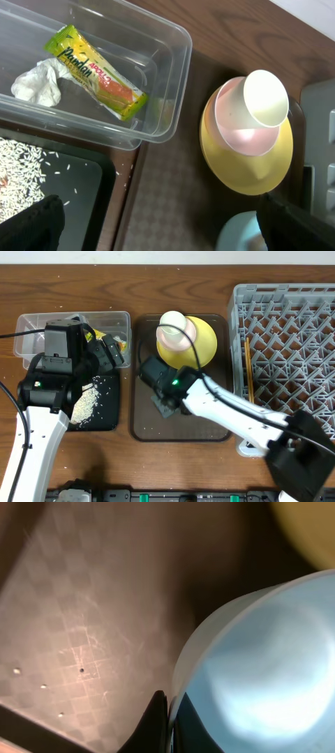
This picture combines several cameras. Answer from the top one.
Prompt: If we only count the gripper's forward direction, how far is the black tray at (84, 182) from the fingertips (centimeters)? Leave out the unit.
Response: 15.3

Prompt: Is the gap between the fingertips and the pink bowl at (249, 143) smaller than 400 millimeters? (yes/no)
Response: Yes

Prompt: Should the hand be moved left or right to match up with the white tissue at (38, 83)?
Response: left

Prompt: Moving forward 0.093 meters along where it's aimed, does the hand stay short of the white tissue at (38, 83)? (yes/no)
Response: Yes

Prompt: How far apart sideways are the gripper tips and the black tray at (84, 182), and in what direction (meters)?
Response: 0.093 to the left

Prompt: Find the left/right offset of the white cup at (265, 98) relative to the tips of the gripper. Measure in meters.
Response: 0.145 to the right

